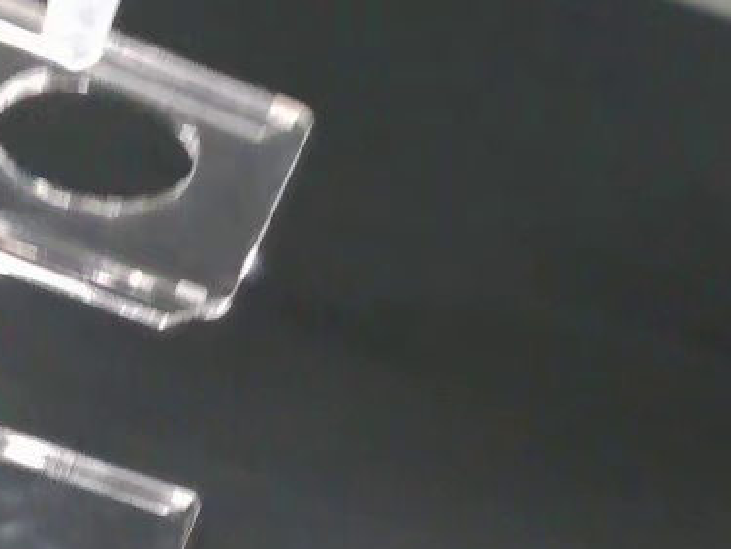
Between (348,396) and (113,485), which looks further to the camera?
(348,396)

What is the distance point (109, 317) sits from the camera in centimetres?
50.0

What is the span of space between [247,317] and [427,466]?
0.343 ft

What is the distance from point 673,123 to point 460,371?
0.294 meters

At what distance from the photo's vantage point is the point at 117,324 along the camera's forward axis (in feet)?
1.636

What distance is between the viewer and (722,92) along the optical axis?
0.794 m

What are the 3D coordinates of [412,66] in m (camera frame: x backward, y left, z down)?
(-0.707, -0.028, -0.122)

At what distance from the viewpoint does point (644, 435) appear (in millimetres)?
540

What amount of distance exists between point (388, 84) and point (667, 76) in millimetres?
212

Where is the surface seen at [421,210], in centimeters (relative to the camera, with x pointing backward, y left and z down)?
(-61.3, -2.9, -3.3)

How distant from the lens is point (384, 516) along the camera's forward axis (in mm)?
465

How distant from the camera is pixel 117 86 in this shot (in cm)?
29.6

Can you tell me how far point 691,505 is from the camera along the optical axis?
51.6cm

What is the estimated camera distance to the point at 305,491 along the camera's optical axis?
463 millimetres

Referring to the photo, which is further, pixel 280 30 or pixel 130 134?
pixel 280 30

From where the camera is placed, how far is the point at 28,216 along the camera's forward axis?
0.272m

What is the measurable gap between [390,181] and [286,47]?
0.115 m

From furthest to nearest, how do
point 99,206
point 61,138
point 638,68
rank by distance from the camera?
1. point 638,68
2. point 61,138
3. point 99,206

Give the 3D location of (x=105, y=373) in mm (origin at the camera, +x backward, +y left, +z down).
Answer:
(-478, 104, 40)

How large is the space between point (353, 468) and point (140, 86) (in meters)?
0.227

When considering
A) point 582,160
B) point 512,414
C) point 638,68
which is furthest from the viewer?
point 638,68

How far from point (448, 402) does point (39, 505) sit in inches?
7.18

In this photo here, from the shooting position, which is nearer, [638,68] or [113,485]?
[113,485]
